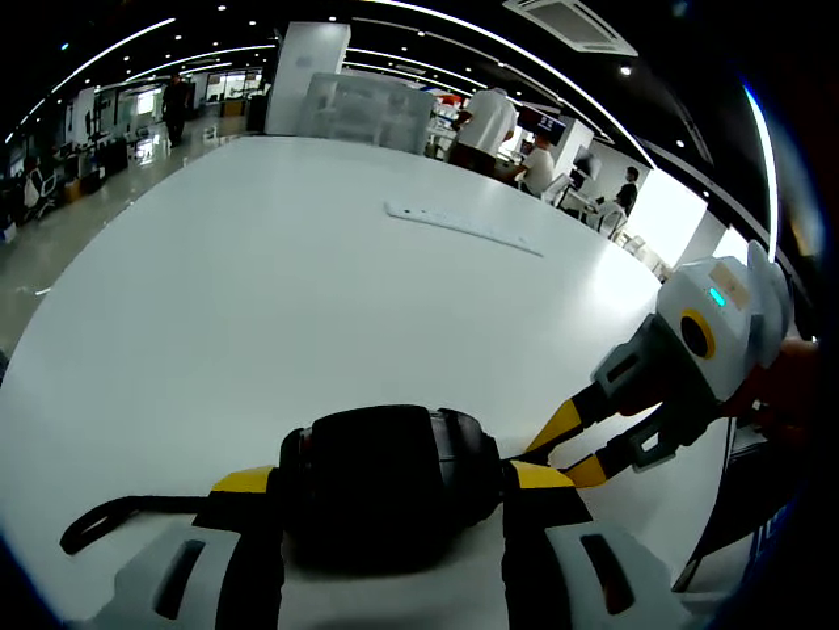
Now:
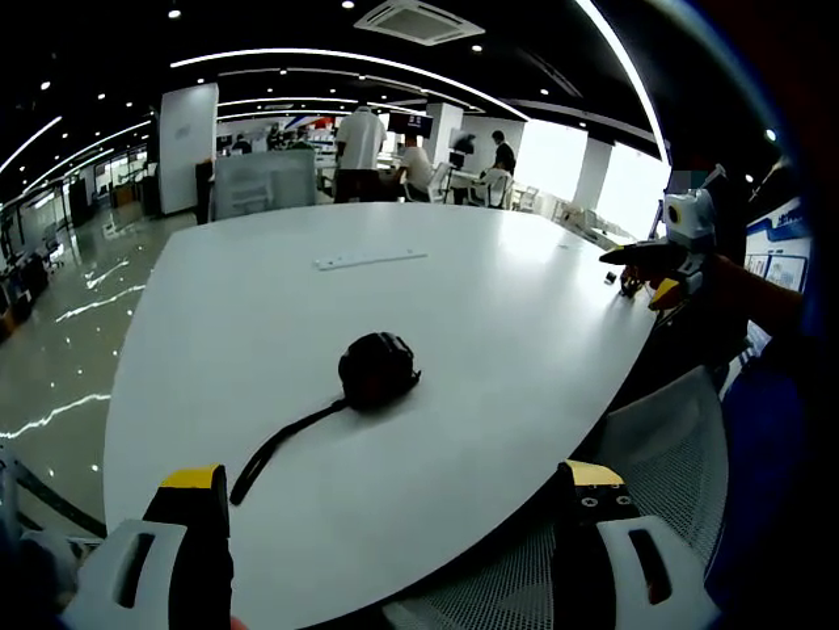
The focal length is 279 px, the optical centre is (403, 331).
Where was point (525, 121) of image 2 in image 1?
[650, 167]
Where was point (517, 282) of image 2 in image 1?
hidden
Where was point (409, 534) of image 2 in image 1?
out of view
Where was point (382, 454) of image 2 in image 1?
out of view
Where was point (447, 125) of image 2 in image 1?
[576, 141]
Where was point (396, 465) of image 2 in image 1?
out of view
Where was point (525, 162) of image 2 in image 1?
[640, 209]
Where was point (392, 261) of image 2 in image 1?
[495, 245]
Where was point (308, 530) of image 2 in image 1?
out of view
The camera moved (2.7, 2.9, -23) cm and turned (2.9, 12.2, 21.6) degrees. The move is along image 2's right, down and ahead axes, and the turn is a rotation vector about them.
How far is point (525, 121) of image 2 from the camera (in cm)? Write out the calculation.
Match in image 1: (650, 167)
Lens distortion: too large to triangulate
Depth by eye ≈ 437.1 cm
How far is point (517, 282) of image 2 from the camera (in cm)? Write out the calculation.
Match in image 1: hidden, so can't triangulate
Depth by eye ≈ 65.6 cm
